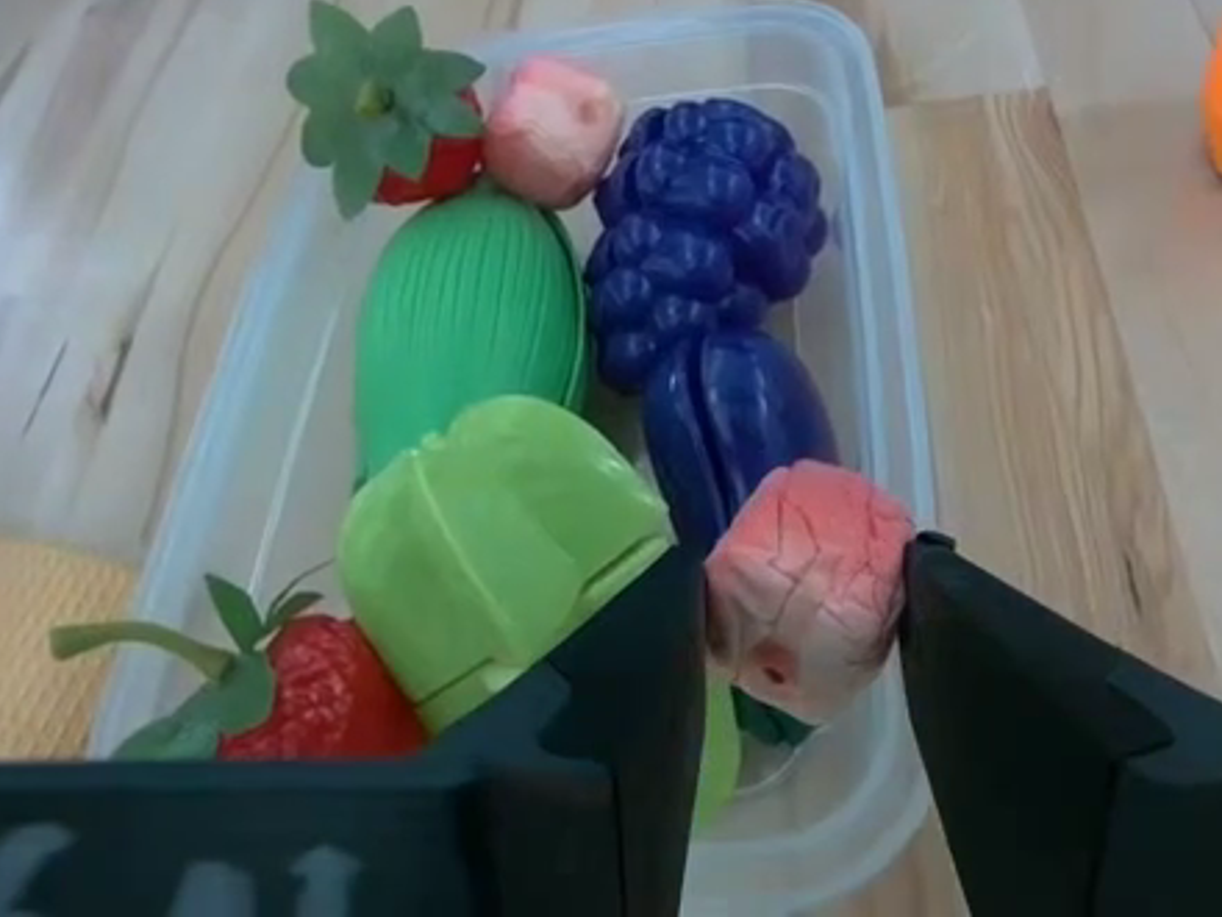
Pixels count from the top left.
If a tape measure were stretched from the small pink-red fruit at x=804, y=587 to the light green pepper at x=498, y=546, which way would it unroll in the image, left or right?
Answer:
left
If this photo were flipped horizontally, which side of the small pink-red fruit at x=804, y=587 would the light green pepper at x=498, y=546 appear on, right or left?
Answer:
right
